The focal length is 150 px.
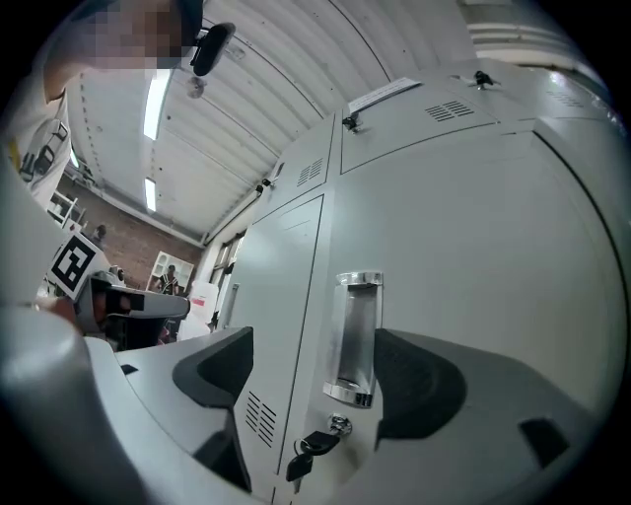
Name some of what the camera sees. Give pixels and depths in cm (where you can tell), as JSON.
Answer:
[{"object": "chrome handle", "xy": [356, 335], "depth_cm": 11.5}, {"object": "key", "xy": [314, 447]}]

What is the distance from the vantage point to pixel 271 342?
178 millimetres

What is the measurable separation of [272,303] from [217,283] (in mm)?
3134

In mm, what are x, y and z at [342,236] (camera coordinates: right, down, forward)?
(35, -23, 174)

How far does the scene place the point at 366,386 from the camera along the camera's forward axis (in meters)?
0.090

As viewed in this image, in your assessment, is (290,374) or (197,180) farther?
(197,180)

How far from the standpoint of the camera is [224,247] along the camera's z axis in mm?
3514

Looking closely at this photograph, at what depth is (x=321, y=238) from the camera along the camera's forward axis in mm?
195

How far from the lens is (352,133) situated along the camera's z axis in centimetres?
26.5

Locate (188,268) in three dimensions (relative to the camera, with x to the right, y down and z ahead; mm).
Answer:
(-3422, 362, 3384)

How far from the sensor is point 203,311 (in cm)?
130.3

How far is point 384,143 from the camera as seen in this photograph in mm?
190

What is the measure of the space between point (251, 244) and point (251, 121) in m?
1.768

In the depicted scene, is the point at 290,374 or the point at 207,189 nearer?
the point at 290,374

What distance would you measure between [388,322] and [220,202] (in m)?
3.278

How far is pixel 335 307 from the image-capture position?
5.46 inches

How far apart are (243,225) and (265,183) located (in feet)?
8.558

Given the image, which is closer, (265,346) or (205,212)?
(265,346)
